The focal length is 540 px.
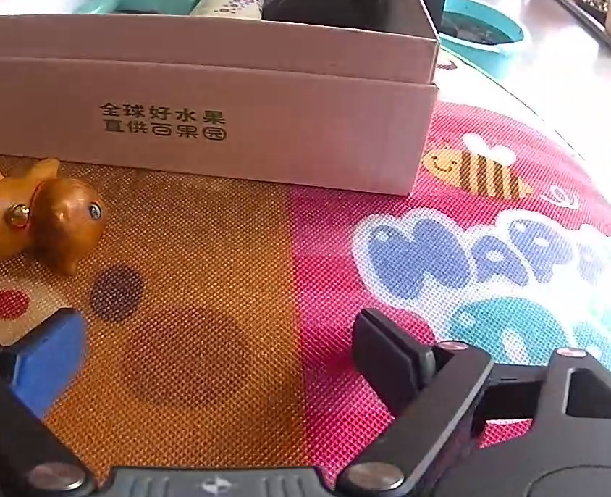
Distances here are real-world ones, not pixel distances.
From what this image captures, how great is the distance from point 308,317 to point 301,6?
0.189m

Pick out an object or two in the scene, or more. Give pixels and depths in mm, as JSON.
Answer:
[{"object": "play mat", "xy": [462, 274], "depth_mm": 191}]

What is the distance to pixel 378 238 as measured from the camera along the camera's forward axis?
20.0 centimetres

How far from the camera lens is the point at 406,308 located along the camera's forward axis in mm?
179

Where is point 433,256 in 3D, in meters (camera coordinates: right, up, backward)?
(0.047, -0.003, -0.196)

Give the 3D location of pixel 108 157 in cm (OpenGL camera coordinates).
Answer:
(-8.0, 3.7, -20.8)

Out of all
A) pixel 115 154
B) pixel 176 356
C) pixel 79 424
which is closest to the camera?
pixel 79 424

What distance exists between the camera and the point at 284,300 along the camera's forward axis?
176 mm

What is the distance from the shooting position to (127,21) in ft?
0.543

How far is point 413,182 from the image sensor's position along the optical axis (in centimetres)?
21.1

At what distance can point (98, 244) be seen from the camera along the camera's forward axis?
0.182 m

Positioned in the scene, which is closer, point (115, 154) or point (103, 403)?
point (103, 403)

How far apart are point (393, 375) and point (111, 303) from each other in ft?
0.313

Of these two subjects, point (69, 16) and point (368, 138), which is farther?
point (368, 138)

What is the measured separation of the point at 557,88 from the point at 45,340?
1673mm

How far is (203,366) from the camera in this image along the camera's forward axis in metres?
0.157

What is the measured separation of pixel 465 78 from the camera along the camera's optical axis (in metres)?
0.303

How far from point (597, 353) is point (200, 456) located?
0.139m
